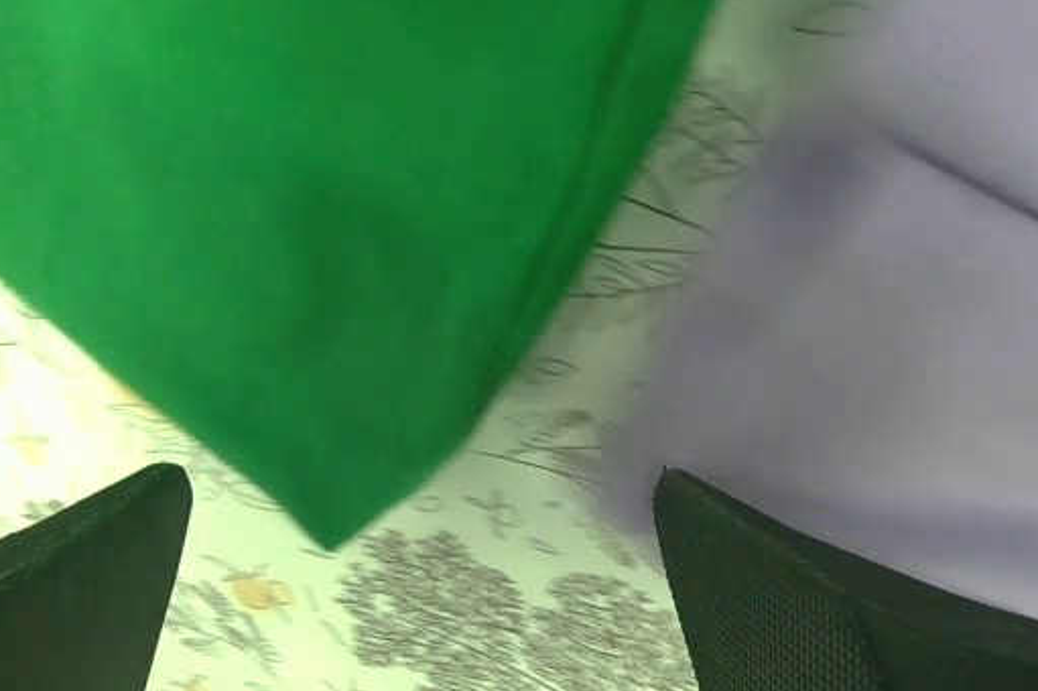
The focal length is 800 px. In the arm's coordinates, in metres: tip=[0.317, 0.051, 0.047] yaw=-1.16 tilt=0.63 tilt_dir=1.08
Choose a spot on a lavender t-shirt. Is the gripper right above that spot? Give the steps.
Lavender t-shirt: at (927, 303)
Spot straight below the gripper: (446, 455)
Gap right in the picture ≈ 0.079 m
Gap up in the picture ≈ 0.039 m
Picture right, in the arm's axes = (cos(yaw), sin(yaw)) = (cos(-1.16), sin(-1.16)) = (0.399, -0.917)
Picture up, in the arm's axes = (-sin(yaw), cos(yaw)) = (0.917, 0.399)
Move = gap right * picture right + gap up * picture up = 0.079 * (0.399, -0.917) + 0.039 * (0.917, 0.399) = (0.067, -0.057) m
Goal = tip + move = (0.317, 0.051) + (0.067, -0.057) = (0.384, -0.006) m
Length of the move = sqrt(0.067^2 + (-0.057)^2) = 0.088 m
Lined up (within 0.02 m)? 0.088 >= 0.02, so no
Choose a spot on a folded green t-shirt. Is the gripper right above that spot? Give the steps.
Folded green t-shirt: at (236, 141)
Spot straight below the gripper: (446, 455)
Gap right in the picture ≈ -0.044 m
Gap up in the picture ≈ 0.059 m
Picture right, in the arm's axes = (cos(yaw), sin(yaw)) = (cos(-1.16), sin(-1.16)) = (0.399, -0.917)
Picture up, in the arm's axes = (-sin(yaw), cos(yaw)) = (0.917, 0.399)
Move = gap right * picture right + gap up * picture up = -0.044 * (0.399, -0.917) + 0.059 * (0.917, 0.399) = (0.037, 0.064) m
Goal = tip + move = (0.317, 0.051) + (0.037, 0.064) = (0.354, 0.115) m
Length of the move = sqrt(0.037^2 + 0.064^2) = 0.074 m
Lined up (within 0.02 m)? 0.074 >= 0.02, so no
